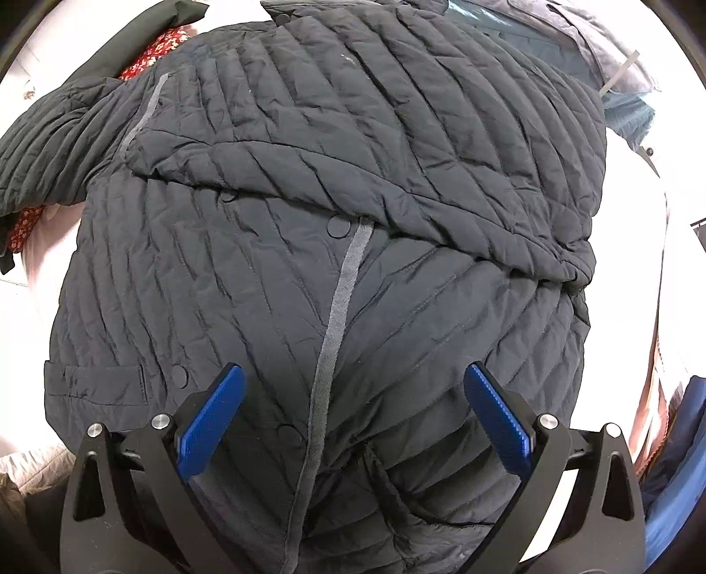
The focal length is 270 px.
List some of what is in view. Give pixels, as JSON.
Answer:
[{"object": "grey placket strip", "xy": [340, 309]}, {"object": "dark quilted puffer jacket", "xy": [353, 212]}]

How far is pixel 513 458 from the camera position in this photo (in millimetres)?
65
